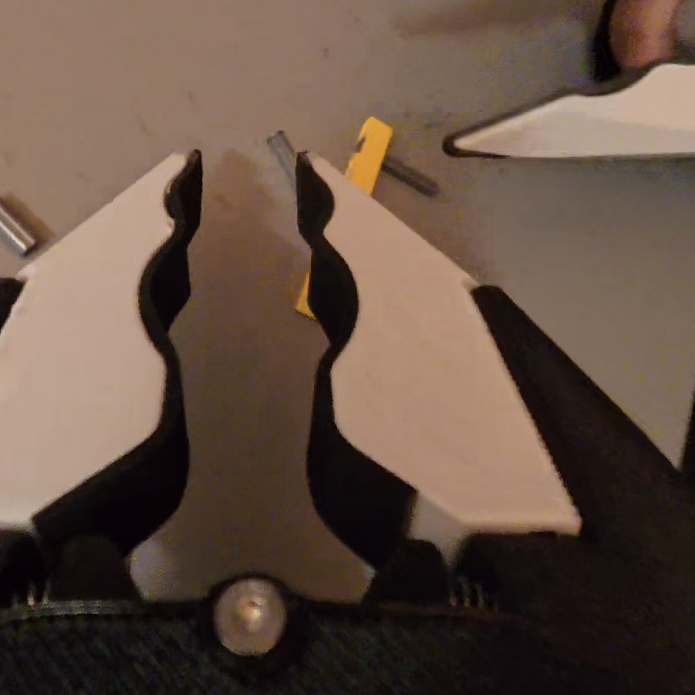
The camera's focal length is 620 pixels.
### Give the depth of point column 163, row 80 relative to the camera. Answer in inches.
Its depth is about 6.6 inches.

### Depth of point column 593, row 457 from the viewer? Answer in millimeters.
Somewhere near 78 millimeters.

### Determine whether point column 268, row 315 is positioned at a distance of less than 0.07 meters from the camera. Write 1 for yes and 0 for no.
0

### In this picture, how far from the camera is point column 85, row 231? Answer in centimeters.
10.0 centimeters or so.

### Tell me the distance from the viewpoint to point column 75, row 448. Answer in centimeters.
Depth: 7.0 centimeters.

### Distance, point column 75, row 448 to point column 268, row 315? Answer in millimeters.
About 111 millimeters, straight-line.

